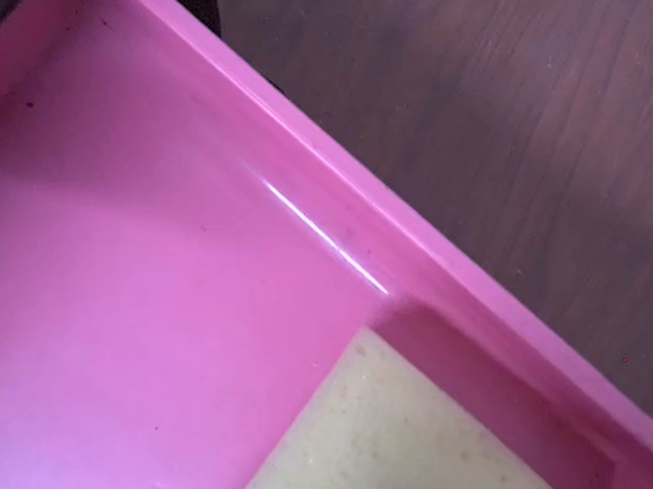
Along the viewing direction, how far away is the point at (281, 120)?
Its depth is about 13.7 centimetres.
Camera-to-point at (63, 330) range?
17.9 centimetres or so.
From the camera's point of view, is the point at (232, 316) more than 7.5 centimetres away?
yes
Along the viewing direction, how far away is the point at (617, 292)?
18.2 centimetres from the camera.
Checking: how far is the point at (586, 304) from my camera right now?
Approximately 18.4 centimetres.
